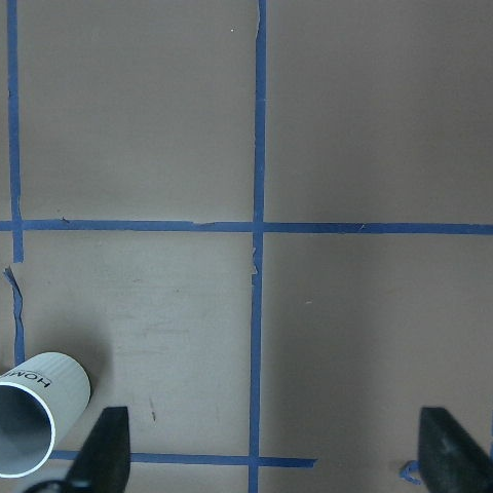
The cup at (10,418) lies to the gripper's left.
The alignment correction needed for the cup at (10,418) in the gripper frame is 22.4cm left and 13.4cm down.
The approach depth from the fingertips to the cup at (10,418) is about 27.0cm.
